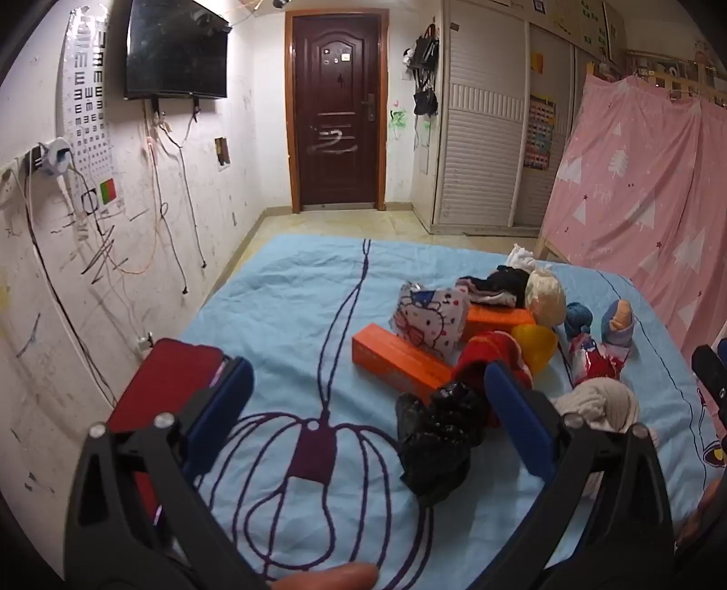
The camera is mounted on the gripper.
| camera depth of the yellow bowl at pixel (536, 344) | 0.18 m |
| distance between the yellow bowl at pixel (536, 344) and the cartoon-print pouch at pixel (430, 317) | 0.09 m |
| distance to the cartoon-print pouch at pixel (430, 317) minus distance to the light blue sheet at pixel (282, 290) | -0.09 m |
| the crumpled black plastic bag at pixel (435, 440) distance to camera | 0.11 m |
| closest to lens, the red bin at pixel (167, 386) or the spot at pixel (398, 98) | the red bin at pixel (167, 386) |
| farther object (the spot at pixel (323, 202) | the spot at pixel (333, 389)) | the spot at pixel (323, 202) |
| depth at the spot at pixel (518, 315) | 0.22 m |
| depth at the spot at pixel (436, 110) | 1.67 m |
